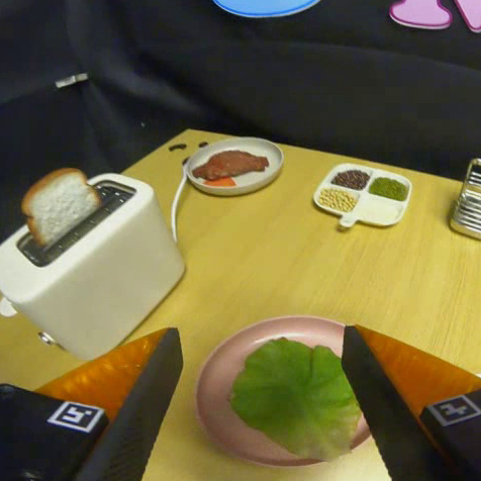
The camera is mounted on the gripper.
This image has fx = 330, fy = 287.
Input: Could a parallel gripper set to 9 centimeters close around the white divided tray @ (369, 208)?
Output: no
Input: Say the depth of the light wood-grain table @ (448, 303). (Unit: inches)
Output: 14.6
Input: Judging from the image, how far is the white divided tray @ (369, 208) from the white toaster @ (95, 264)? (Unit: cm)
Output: 41.6
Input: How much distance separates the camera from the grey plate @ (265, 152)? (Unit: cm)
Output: 71.7
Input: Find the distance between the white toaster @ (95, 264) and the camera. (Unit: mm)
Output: 302
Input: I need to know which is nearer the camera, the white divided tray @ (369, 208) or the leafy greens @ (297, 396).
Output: leafy greens
